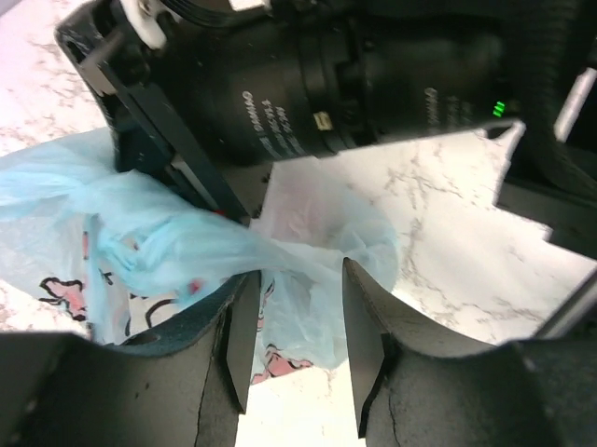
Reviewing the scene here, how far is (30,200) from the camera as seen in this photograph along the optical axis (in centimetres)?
17.2

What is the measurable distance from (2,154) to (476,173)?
545mm

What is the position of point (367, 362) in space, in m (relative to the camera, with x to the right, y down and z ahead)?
(0.016, 0.036, 0.094)

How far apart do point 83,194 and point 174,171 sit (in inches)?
2.12

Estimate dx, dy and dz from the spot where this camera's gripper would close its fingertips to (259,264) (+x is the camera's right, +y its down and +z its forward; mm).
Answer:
(-17, -2, 9)

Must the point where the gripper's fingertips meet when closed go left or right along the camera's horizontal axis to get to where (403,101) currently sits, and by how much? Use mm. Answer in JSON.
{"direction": "right", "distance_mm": 33}

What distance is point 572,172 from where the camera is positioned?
0.088 meters

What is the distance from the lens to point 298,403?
367 millimetres

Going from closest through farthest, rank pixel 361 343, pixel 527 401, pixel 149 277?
1. pixel 527 401
2. pixel 361 343
3. pixel 149 277

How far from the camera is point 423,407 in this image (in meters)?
0.055

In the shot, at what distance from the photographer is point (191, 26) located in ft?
0.405

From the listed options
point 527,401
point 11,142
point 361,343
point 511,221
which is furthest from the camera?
point 11,142

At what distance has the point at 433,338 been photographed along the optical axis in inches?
3.06

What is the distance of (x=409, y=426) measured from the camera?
62mm

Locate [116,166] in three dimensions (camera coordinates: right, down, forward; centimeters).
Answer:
(-8.9, -2.8, 17.3)

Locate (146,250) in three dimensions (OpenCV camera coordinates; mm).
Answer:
(-67, 11, 155)

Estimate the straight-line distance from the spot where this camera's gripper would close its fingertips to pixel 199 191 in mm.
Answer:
53

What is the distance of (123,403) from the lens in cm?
4.5

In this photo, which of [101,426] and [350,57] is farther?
[350,57]

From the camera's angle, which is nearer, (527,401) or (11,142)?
(527,401)

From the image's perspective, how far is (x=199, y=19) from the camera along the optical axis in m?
0.121

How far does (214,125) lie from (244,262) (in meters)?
0.057

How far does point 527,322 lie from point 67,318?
0.484 m

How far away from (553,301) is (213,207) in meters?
0.381

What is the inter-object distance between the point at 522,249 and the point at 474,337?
10.8 cm

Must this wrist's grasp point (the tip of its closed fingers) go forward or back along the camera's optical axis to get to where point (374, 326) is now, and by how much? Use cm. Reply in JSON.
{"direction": "back", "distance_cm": 6.3}
